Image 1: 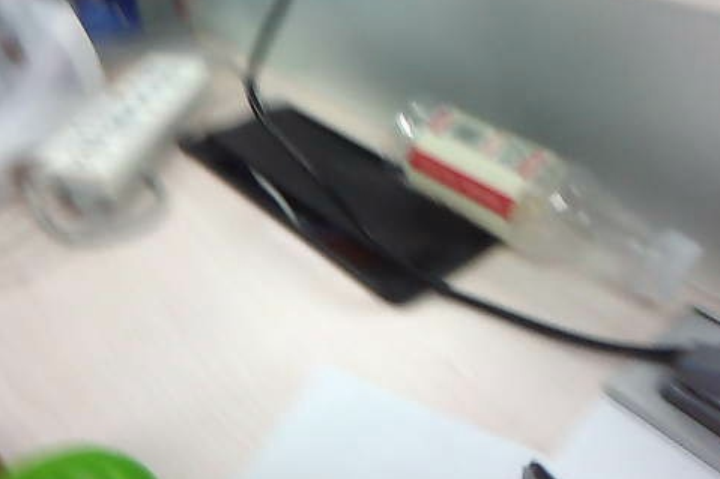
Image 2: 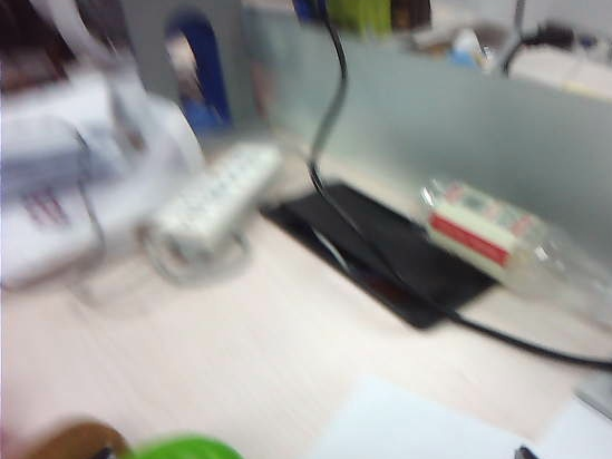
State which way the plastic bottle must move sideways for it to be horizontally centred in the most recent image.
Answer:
Left
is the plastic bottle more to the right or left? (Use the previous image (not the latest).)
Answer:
Right
